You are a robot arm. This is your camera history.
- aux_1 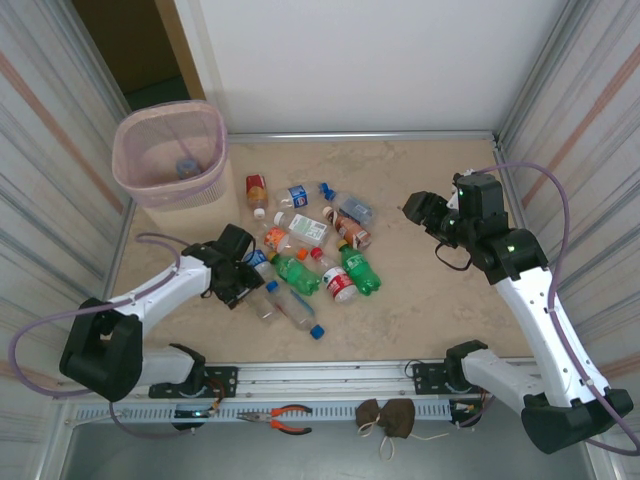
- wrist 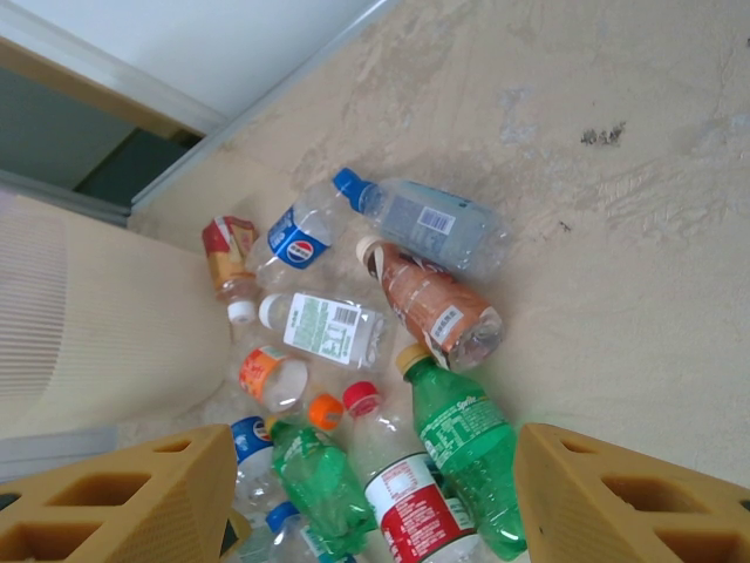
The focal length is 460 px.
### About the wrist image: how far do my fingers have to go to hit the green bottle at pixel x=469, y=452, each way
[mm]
63 millimeters right / 172 millimeters down / 157 millimeters forward

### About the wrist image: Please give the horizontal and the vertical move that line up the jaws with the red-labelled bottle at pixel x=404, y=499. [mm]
21 millimeters right / 213 millimeters down

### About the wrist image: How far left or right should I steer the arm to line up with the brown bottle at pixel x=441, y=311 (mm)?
47 millimeters right

